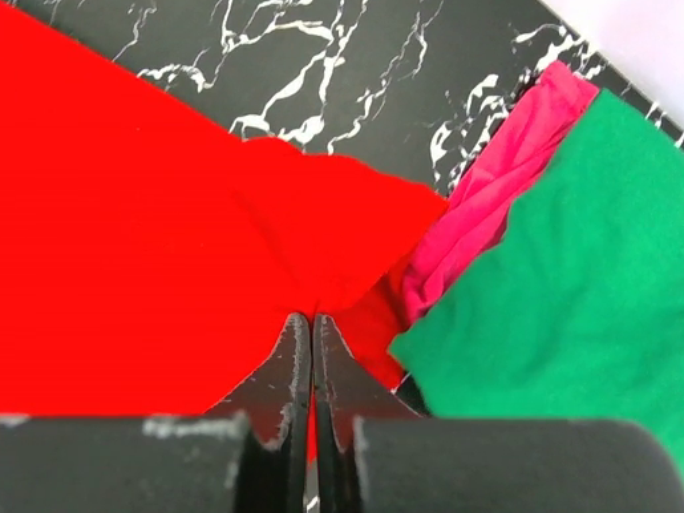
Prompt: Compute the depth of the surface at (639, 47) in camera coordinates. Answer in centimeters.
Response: 36.9 centimeters, roughly.

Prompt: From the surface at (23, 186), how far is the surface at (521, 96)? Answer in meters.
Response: Roughly 0.324 meters.

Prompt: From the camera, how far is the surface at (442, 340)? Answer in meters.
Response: The camera is 0.296 meters from the surface at (442, 340).

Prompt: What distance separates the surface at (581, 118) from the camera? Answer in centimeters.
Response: It's roughly 33.0 centimeters from the lens.

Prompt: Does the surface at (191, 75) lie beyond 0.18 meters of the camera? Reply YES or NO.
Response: YES

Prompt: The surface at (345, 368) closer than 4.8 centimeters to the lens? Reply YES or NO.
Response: NO

